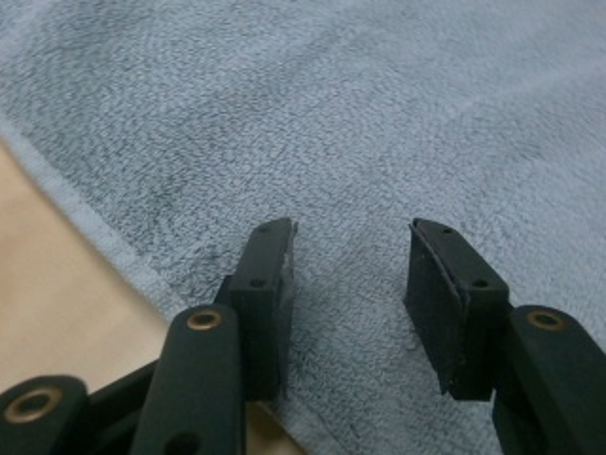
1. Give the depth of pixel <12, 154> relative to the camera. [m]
0.120 m
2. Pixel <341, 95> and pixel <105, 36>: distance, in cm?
8.8 cm
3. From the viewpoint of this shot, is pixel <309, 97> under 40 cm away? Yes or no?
yes
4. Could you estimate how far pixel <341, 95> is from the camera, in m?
0.161 m
